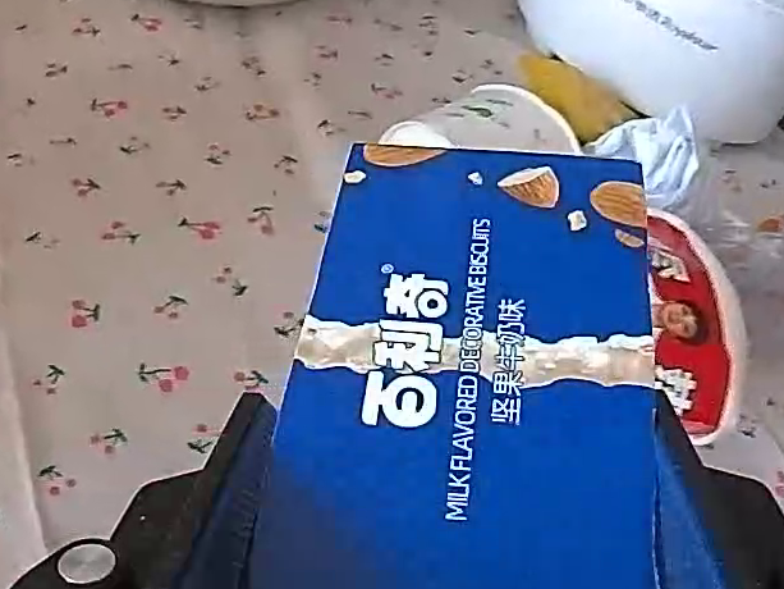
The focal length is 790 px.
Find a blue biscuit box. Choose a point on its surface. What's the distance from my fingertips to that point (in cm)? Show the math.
Where the fingertips would meet: at (454, 423), depth: about 13.1 cm
Blue biscuit box: at (461, 482), depth: about 10.3 cm
Ahead = object depth - fingertip depth = 10.3 - 13.1 = -2.8 cm
Right of the fingertips: about 0.1 cm
Down from the fingertips: about 0.1 cm
Straight-line distance = sqrt(ahead^2 + right^2 + down^2) = sqrt((-2.8)^2 + 0.1^2 + 0.1^2) = 2.8 cm
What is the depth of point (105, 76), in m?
0.363
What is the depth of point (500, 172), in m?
0.142
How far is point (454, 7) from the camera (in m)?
0.526
